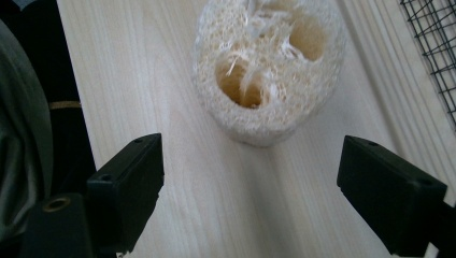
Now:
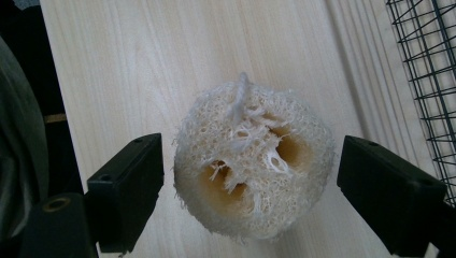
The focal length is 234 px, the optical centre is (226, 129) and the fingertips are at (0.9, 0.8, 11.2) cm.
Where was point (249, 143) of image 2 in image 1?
[264, 28]
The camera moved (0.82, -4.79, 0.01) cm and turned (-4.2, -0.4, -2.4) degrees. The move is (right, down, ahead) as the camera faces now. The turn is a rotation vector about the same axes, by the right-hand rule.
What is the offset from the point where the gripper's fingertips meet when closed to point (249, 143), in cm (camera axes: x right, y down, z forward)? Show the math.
Same point in image 1: (264, 28)
Lens distortion: small
With the camera's turn undone = (264, 28) rotated by (4.2, 0.4, 2.4) degrees = (272, 9)
Shift in y = 9 - 143 = -134 px
Pixels from centre = 9 - 129 = -120 px
Depth = (focal length · move down - pixels from centre · move ahead) / shift = (234 · (-4.79) - (-120) · 0.01) / (-134) = (-1120.86 - (-1.2)) / (-134) = -1119.66 / (-134) = 8.4 cm
Right of the camera = (x - centre x) · depth / focal length = (249 - 226) · 8.4 / 234 = 0.8 cm
Down from the camera = (y - centre y) · depth / focal length = (143 - 129) · 8.4 / 234 = 0.5 cm
From the fingertips = (right, down, depth) - fingertips = (0.8, 0.5, 8.4) - (0.9, 0.8, 11.2) = (-0.1, -0.3, -2.8) cm
Between the fingers? maybe
